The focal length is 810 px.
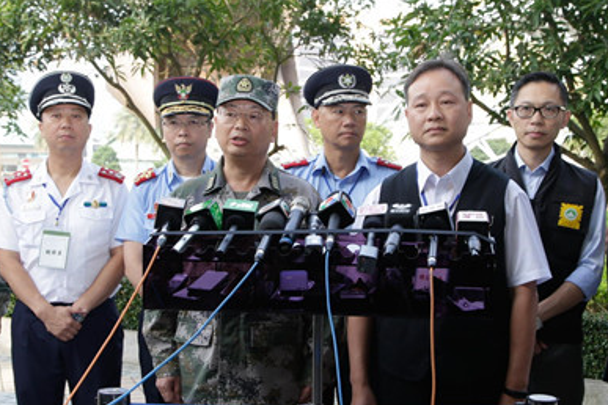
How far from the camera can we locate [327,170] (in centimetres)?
394

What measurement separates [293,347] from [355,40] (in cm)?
616

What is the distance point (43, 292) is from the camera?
367 cm

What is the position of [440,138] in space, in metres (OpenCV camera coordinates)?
(0.42, -0.19, 2.46)

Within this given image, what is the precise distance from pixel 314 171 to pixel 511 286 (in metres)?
1.67

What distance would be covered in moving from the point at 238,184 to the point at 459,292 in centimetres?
103

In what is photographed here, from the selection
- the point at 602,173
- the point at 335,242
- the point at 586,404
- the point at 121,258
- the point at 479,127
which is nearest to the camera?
the point at 335,242

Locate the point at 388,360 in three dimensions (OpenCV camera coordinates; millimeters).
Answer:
(260, 483, 2451)

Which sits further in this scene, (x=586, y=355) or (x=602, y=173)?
(x=602, y=173)

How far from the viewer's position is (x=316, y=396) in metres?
2.70

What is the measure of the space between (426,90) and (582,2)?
331cm

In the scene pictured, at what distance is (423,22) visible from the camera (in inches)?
238

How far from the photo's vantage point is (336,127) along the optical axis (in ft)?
12.6

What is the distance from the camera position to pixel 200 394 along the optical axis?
263 centimetres

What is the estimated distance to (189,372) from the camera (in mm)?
2668

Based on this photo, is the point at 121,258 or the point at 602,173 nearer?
the point at 121,258

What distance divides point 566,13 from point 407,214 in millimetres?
3866

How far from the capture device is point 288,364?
2664 millimetres

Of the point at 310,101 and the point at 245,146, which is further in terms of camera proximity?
the point at 310,101

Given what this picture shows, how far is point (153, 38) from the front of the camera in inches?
267

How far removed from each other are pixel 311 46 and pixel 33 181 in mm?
5112

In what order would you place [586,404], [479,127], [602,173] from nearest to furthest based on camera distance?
[586,404] < [602,173] < [479,127]

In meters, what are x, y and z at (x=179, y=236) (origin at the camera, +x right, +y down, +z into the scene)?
(-0.34, 0.09, 2.23)
